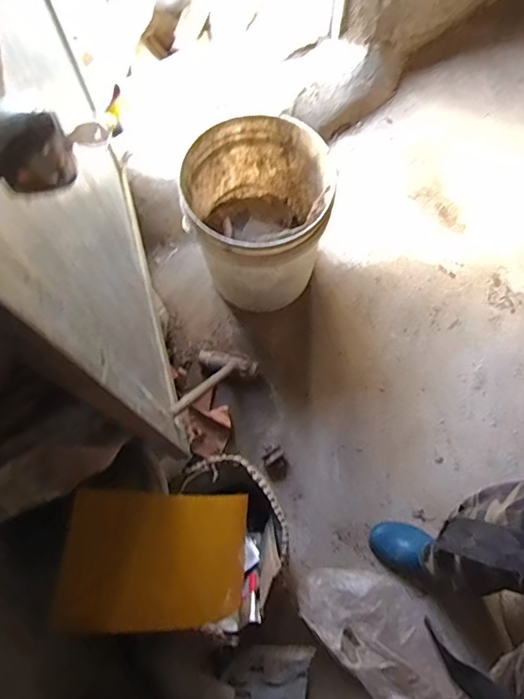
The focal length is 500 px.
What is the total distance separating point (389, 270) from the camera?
126.6cm

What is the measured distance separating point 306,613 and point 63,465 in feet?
1.780

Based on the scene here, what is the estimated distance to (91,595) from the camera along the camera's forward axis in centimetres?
75.2

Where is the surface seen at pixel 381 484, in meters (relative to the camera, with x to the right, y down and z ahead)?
(0.267, 0.303, 1.127)

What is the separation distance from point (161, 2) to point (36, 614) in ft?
4.965

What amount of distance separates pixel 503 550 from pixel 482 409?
0.887 metres

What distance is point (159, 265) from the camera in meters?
1.261

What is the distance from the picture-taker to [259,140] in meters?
1.037

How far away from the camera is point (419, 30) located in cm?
138.1

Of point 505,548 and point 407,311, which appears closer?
point 505,548

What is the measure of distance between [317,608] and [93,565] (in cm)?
44.5

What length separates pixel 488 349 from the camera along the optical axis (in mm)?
1207

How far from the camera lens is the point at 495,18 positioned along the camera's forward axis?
157.1 cm

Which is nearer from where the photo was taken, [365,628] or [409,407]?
[365,628]

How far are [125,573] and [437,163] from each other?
4.235 feet

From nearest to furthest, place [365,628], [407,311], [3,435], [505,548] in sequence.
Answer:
[505,548]
[3,435]
[365,628]
[407,311]

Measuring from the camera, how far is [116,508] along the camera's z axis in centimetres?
75.1

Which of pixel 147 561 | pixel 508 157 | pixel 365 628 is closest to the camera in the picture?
pixel 147 561

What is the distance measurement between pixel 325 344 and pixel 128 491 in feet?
2.062

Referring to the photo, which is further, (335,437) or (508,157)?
(508,157)

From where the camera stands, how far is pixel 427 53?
5.087 ft

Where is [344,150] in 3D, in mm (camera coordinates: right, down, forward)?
(227, -548, 1384)

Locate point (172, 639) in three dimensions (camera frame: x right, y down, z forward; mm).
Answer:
(-159, 515, 892)
